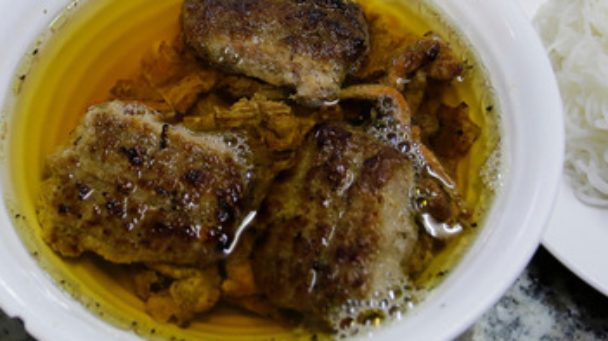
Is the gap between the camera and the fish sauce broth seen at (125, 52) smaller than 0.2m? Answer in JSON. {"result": false}
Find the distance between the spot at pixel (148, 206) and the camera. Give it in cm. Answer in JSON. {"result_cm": 26.7}
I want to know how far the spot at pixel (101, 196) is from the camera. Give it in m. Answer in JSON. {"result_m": 0.267}
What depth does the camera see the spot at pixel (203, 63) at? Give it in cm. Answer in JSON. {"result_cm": 30.5}
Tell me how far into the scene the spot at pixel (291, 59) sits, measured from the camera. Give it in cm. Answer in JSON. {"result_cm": 29.6}
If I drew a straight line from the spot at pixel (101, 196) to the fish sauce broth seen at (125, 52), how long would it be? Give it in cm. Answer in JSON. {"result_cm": 6.1}
